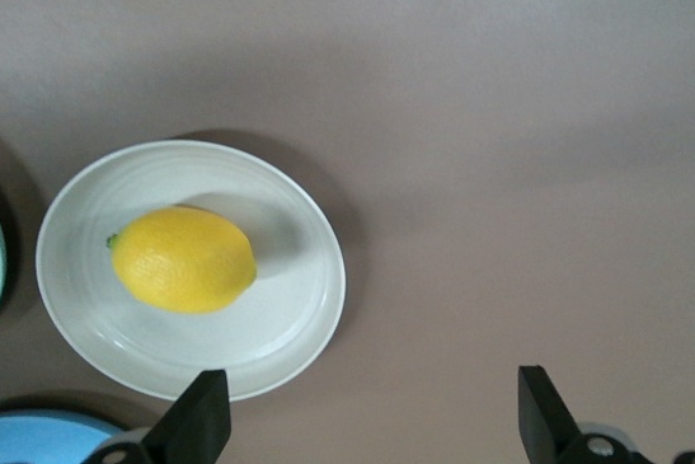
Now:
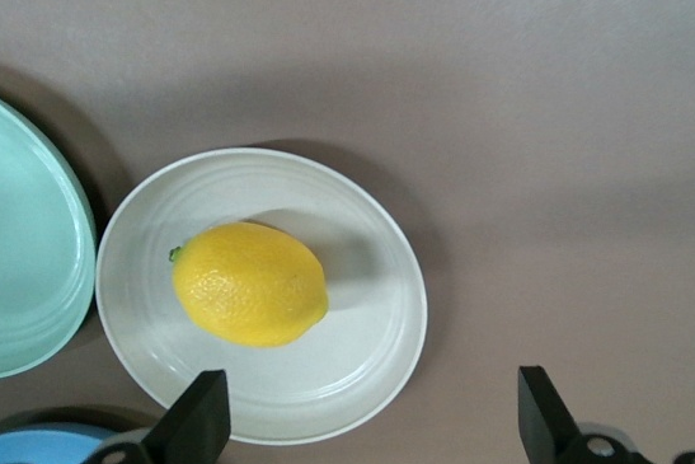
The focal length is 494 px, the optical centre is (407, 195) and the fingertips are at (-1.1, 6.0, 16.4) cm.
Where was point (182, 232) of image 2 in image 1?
[116, 220]
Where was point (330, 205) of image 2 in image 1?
[252, 186]
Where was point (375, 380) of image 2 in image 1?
[304, 339]
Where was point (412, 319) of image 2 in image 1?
[333, 282]
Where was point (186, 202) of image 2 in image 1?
[117, 194]
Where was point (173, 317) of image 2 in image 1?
[115, 297]
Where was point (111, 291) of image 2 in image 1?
[53, 281]
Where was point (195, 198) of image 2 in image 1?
[125, 190]
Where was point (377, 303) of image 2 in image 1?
[302, 268]
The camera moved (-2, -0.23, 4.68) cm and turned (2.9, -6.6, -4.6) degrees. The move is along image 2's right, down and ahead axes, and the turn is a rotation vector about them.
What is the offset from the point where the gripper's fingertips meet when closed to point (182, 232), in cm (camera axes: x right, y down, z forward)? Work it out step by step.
Same point in image 1: (116, 220)
Lens distortion: small
With the camera's turn undone = (116, 220) rotated by (-2.9, 6.6, 4.6) degrees = (185, 223)
Parallax in y = 223 - 232 = -9 px, too small to triangulate
Depth by eye ~ 29.0 cm
Right of the camera = (x - centre x) * depth / focal length = (182 - 407) * 29.0 / 494 = -13.2 cm
Down from the camera = (y - centre y) * depth / focal length = (232 - 195) * 29.0 / 494 = 2.2 cm
From the fingertips = (right, down, depth) - fingertips = (-13.2, 2.2, 29.0) - (-1.1, 6.0, 16.4) = (-12.1, -3.8, 12.6) cm
Would closing now pinch that exact spot? no
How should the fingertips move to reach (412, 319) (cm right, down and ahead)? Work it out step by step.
Same point in image 1: (333, 282)
Lens distortion: small
With the camera's turn undone = (333, 282) rotated by (-2.9, 6.6, 4.6) degrees = (382, 303)
Parallax in x = 382 - 412 = -30 px
Pixels from centre = 382 - 407 = -25 px
Depth = (focal length * move right - pixels from centre * move ahead) / parallax = (494 * (-2) - (-25) * 4.68) / (-30) = (-988 - (-117)) / (-30) = -871 / (-30) = 29.0 cm
Right of the camera = (x - centre x) * depth / focal length = (412 - 407) * 29.0 / 494 = 0.3 cm
Down from the camera = (y - centre y) * depth / focal length = (319 - 195) * 29.0 / 494 = 7.3 cm
From the fingertips = (right, down, depth) - fingertips = (0.3, 7.3, 29.0) - (-1.1, 6.0, 16.4) = (1.4, 1.3, 12.6) cm
Would closing now pinch that exact spot? no
